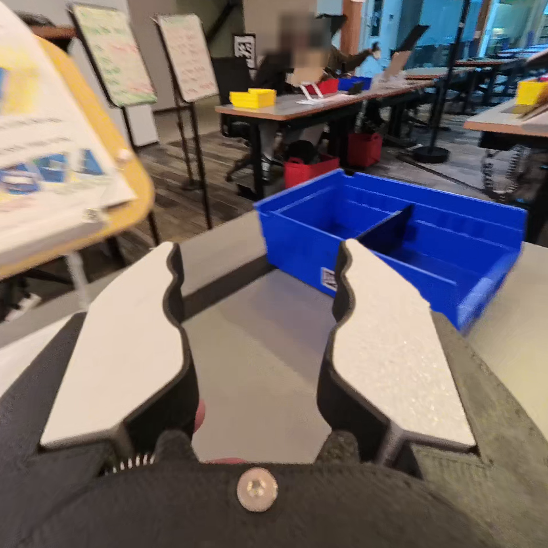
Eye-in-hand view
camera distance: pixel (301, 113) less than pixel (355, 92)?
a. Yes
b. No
a

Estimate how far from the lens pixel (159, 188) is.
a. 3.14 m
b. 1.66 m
a

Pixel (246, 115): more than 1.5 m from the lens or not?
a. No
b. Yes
b

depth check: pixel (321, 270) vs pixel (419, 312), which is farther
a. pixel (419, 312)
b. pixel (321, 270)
b

